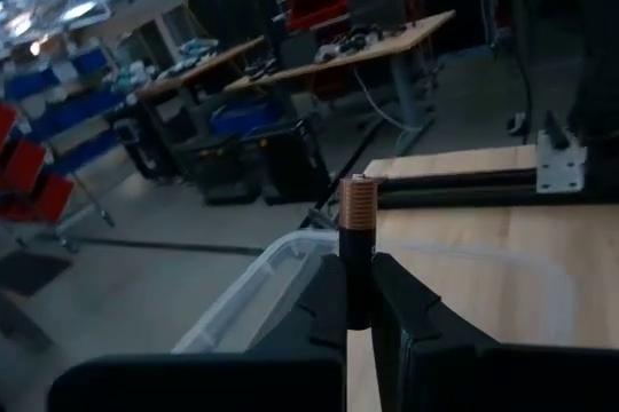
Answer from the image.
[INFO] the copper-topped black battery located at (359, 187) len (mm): 40
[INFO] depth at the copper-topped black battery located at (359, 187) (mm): 100
